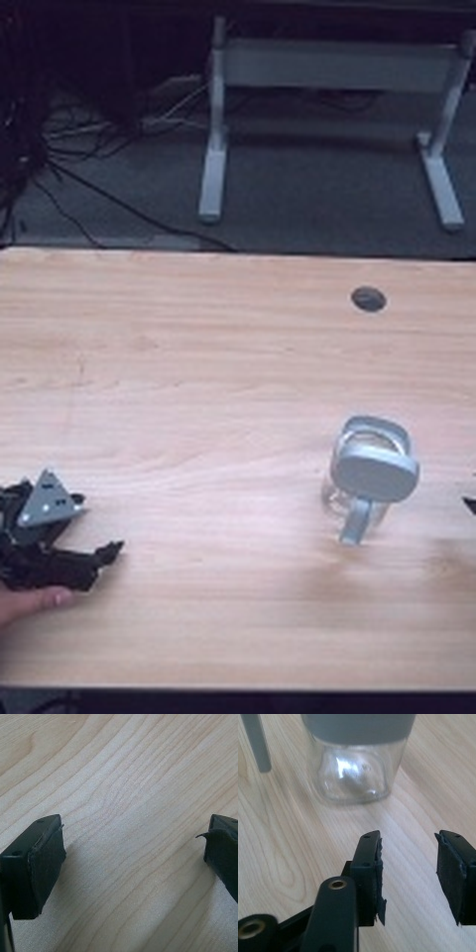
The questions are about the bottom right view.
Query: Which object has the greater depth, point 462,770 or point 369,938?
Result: point 462,770
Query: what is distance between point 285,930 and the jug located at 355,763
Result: 186 mm
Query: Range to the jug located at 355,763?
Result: 221 mm
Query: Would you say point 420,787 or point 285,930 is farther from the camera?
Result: point 420,787
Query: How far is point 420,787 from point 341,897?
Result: 180 mm
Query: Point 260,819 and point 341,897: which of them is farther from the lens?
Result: point 260,819
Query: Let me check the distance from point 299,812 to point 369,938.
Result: 115 mm
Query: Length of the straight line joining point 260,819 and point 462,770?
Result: 213 mm
